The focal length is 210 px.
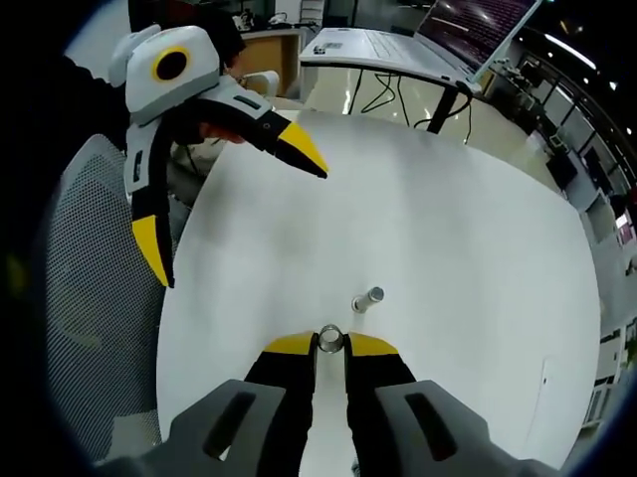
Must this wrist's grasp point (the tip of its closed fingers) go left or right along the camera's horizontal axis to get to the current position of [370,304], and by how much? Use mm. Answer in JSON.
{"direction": "right", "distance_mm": 31}

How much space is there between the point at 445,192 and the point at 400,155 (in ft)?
0.301

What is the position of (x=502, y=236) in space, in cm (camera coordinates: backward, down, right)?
(-25.5, -1.2, 28.5)

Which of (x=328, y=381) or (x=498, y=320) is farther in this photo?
(x=498, y=320)

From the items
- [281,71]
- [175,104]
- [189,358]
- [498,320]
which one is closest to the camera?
[175,104]

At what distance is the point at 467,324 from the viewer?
195 millimetres

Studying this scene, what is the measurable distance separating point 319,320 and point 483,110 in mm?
4045

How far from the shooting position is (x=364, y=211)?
0.815 ft

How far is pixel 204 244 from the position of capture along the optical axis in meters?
0.214

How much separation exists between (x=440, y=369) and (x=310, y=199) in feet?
0.818

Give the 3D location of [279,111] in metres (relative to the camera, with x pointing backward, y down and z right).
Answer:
(-0.335, -0.249, -0.090)

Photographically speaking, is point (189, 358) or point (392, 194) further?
point (392, 194)

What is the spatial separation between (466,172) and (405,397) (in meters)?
0.388

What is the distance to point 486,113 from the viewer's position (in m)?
2.213

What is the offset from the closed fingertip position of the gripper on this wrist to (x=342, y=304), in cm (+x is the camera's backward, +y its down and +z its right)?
(-7.5, -0.1, 1.2)

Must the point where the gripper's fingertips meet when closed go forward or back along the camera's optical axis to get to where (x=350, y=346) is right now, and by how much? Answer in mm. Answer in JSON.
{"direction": "back", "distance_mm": 28}

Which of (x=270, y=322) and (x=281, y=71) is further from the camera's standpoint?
(x=281, y=71)

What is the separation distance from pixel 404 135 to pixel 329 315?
1.079ft

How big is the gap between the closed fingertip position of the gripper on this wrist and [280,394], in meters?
0.078

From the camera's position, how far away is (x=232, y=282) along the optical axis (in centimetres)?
20.0

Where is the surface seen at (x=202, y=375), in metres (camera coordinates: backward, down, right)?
(-0.155, 0.134, -0.126)

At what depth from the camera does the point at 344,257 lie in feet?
0.726

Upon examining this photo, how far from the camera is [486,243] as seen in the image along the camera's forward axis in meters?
0.245

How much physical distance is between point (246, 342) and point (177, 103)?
0.724ft

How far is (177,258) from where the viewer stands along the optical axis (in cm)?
20.4

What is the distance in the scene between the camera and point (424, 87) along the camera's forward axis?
212.7cm

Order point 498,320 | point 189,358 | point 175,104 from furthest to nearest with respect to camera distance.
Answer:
point 498,320
point 189,358
point 175,104
